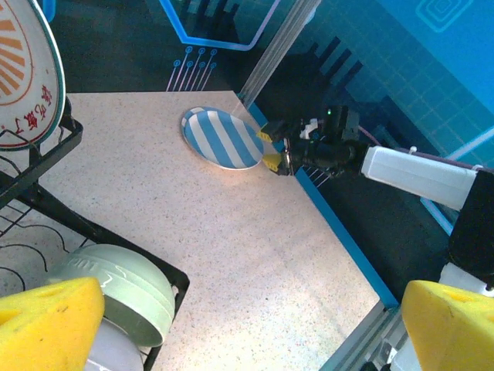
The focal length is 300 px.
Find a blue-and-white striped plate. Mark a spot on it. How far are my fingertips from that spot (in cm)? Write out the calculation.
Where the fingertips would meet: pixel (251, 295), depth ≈ 9.3 cm
Blue-and-white striped plate: pixel (225, 141), depth ≈ 76.3 cm
Forward = object depth - fingertip depth = 76.3 - 9.3 = 67.0 cm
Right of the fingertips ≈ -5.5 cm
Down from the fingertips ≈ -14.5 cm
Straight-line distance = √(forward² + right² + down²) = √(67.0² + (-5.5)² + (-14.5)²) = 68.8 cm
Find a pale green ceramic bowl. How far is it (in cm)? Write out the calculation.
Position in the image: (140, 297)
Opposite edges: (73, 253), (171, 322)
Apparent size = √((171 - 73)² + (322 - 253)²) = 120 px
True size ≈ 13.3 cm
Depth = focal length · true size / apparent size = 300 · 13.3 / 120 = 33.2 cm
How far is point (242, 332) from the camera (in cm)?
50.9
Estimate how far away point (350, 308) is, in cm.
65.9
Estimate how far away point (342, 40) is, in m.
0.718
